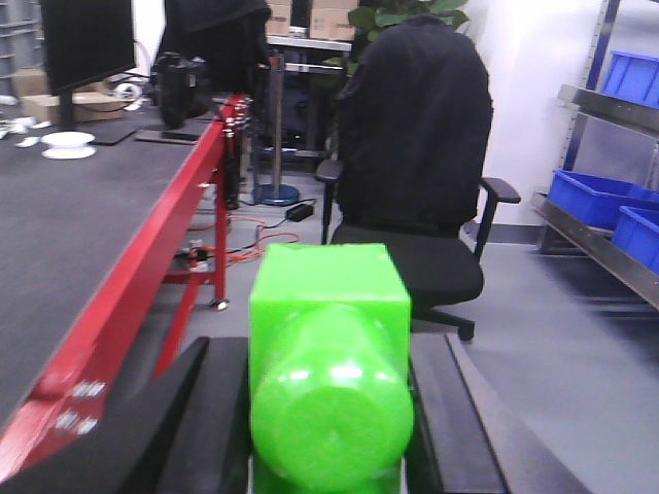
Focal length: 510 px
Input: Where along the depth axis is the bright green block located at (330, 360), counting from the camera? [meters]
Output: approx. 0.082 meters
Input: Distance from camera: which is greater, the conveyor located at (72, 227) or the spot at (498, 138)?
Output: the spot at (498, 138)
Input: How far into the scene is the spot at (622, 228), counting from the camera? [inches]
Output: approx. 78.6 inches
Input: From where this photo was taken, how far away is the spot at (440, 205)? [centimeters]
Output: approx. 186.3 centimeters
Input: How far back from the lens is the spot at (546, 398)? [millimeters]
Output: approx. 1699 millimeters
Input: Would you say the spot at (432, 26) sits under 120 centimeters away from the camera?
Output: no
